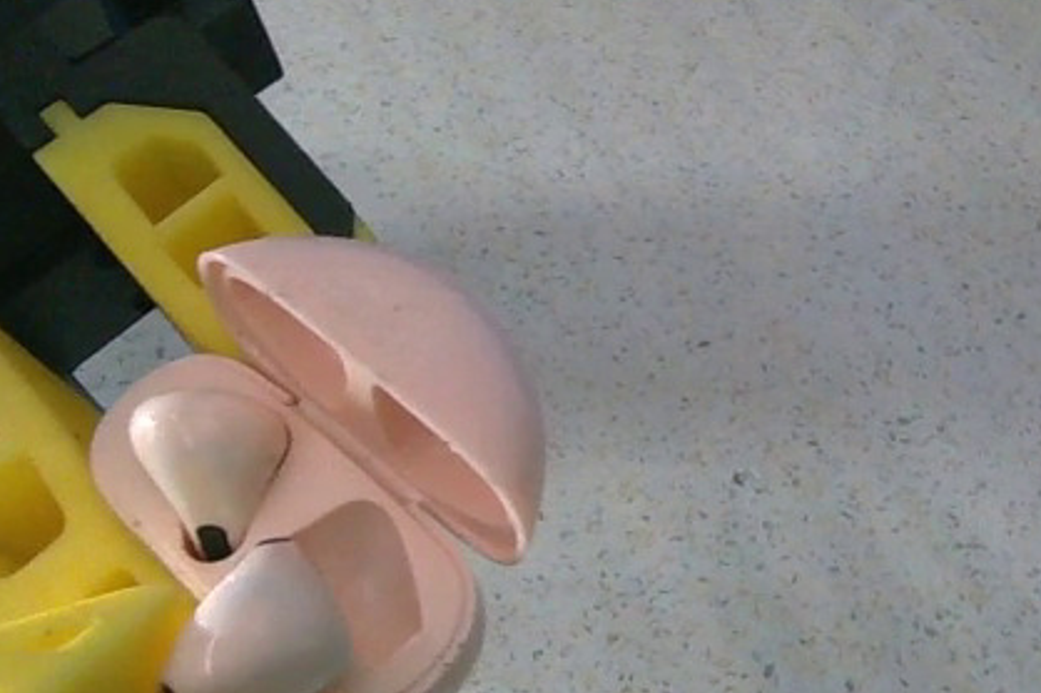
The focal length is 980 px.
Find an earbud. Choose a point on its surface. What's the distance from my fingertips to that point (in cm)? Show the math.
Where the fingertips would meet: pixel (630, 634), depth: about 9.3 cm
Earbud: pixel (210, 447), depth: about 9.9 cm
Ahead = object depth - fingertip depth = 9.9 - 9.3 = 0.6 cm
Right of the fingertips: about -4.3 cm
Down from the fingertips: about -1.7 cm
Straight-line distance = sqrt(ahead^2 + right^2 + down^2) = sqrt(0.6^2 + (-4.3)^2 + (-1.7)^2) = 4.7 cm
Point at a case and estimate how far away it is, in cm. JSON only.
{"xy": [404, 400], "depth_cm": 9.2}
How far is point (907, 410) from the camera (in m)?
0.391
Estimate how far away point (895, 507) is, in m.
0.360
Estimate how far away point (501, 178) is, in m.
0.476
